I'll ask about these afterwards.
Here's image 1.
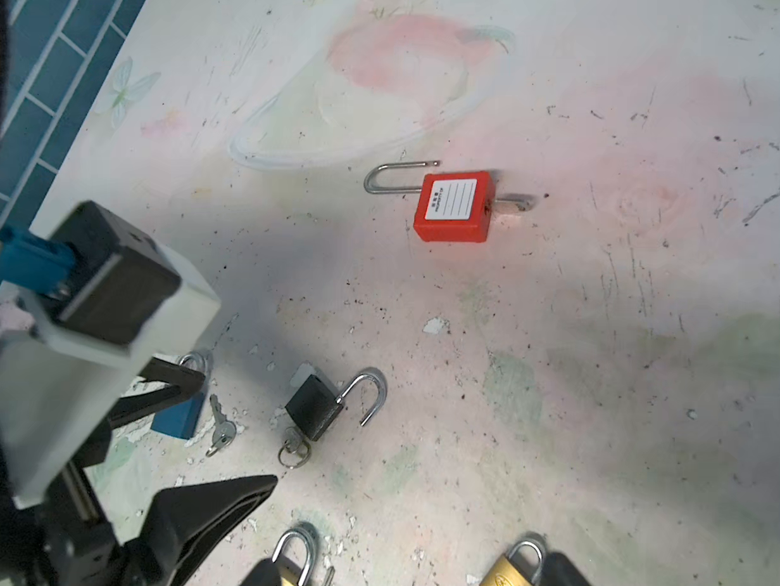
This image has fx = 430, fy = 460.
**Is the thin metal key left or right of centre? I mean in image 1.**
left

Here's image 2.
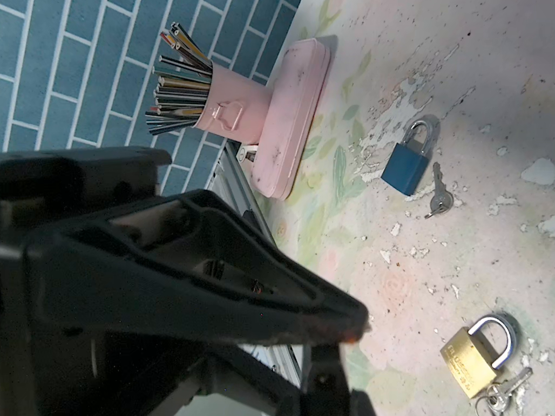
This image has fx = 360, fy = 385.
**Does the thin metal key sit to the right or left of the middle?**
right

